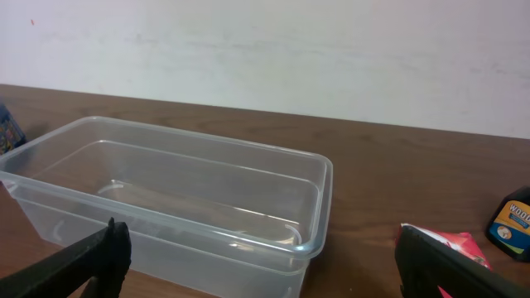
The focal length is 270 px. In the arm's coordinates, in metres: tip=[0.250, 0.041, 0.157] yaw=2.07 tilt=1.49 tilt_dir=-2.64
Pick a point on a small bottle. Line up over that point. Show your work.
Small bottle: at (512, 223)
Going straight down, the gripper lands: below the image
Offset right in the image ≈ 0.268 m
Offset up in the image ≈ 0.150 m
Image right, in the arm's axes = (cos(yaw), sin(yaw)) = (cos(2.07), sin(2.07)) = (-0.479, 0.878)
Image up, in the arm's axes = (-sin(yaw), cos(yaw)) = (-0.878, -0.479)
Move = offset right × image right + offset up × image up = 0.268 × (-0.479, 0.878) + 0.150 × (-0.878, -0.479) = (-0.260, 0.163) m
Goal = tip + move = (0.250, 0.041) + (-0.260, 0.163) = (-0.010, 0.204) m
Distance to move = √((-0.260)² + 0.163²) = 0.307 m
Already lined up (within 0.02 m)? 0.307 ≥ 0.02, so no
